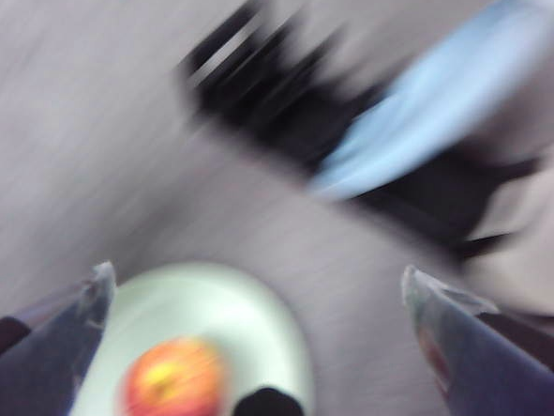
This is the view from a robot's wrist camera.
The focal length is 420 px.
<question>How far in the gripper's pointing direction does the plate at (236, 321) lie beyond the fingertips in cm?</question>
<answer>17.7</answer>
<question>What's the sideways correction so the jaws line up with the apple at (172, 381) in cm?</question>
<answer>left 5.7</answer>
<question>What distance separates the apple at (172, 381) from the camera in cm?</question>
<answer>27.1</answer>
<question>how much do i slide the jaws over and up or down so they're lined up on the plate at (236, 321)
Use cm.</question>
<answer>left 2.0 and down 15.3</answer>
